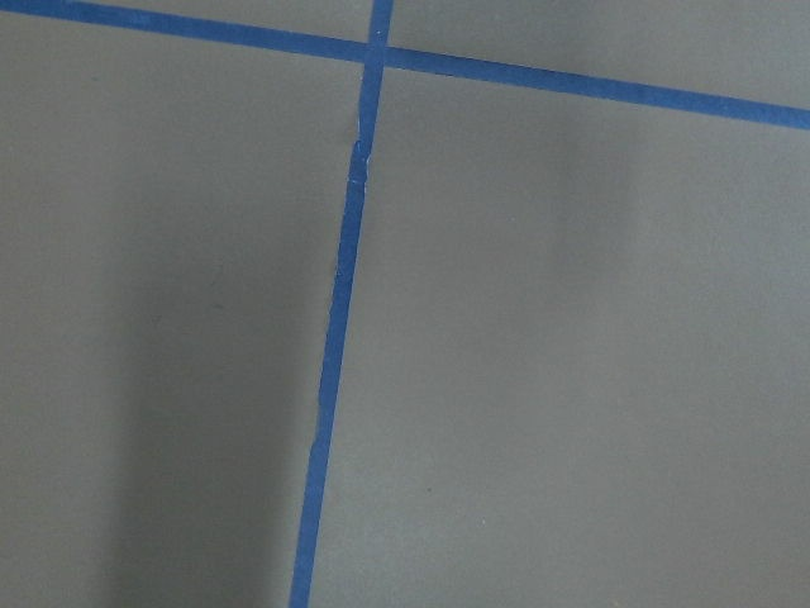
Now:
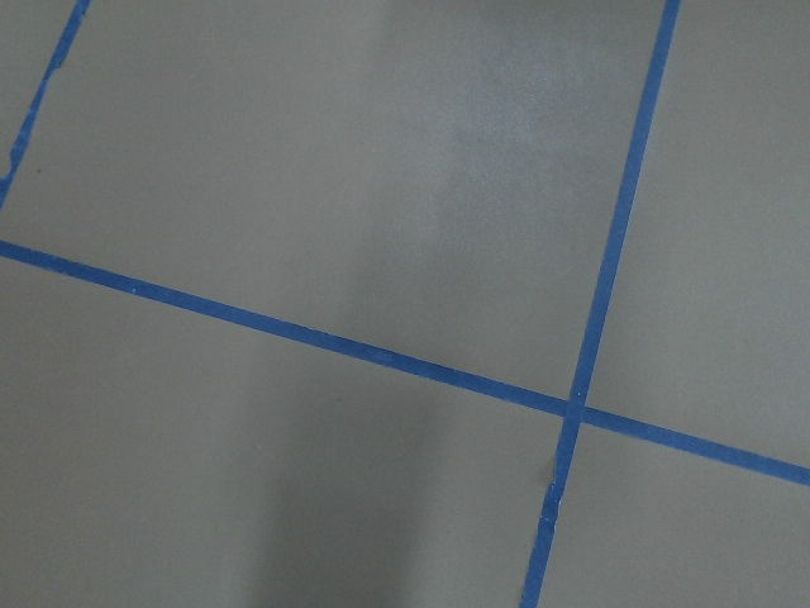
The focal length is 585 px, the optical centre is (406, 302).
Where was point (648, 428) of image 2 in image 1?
[462, 63]
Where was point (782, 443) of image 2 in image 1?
[616, 61]
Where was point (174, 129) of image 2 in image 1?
out of view
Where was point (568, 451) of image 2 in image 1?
[373, 102]
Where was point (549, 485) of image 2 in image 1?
[355, 144]
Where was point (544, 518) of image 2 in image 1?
[353, 181]
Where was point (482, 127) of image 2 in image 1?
out of view
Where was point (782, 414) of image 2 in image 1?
[615, 27]
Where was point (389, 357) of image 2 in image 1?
[146, 19]
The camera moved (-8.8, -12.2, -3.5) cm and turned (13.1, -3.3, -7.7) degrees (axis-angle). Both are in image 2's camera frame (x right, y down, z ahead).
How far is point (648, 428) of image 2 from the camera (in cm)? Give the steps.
Same point in image 1: (462, 63)
Lens distortion: small
Corrected for the turn = (462, 63) rotated by (-13.1, 3.3, 7.7) degrees = (513, 218)
Disparity in y = 218 - 428 = -210 px
Pixels from centre = 218 - 302 = -84 px
Depth = (focal length * move down - pixels from centre * move ahead) / disparity = (585 * (-12.2) - (-84) * (-3.5)) / (-210) = (-7137 - 294) / (-210) = -7431 / (-210) = 35.4 cm
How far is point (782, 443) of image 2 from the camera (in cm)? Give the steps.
Same point in image 1: (616, 61)
Lens distortion: small
Corrected for the turn = (616, 61) rotated by (-13.1, 3.3, 7.7) degrees = (662, 233)
Disparity in y = 233 - 443 = -210 px
Pixels from centre = 233 - 302 = -69 px
Depth = (focal length * move down - pixels from centre * move ahead) / disparity = (585 * (-12.2) - (-69) * (-3.5)) / (-210) = (-7137 - 241.5) / (-210) = -7378.5 / (-210) = 35.1 cm
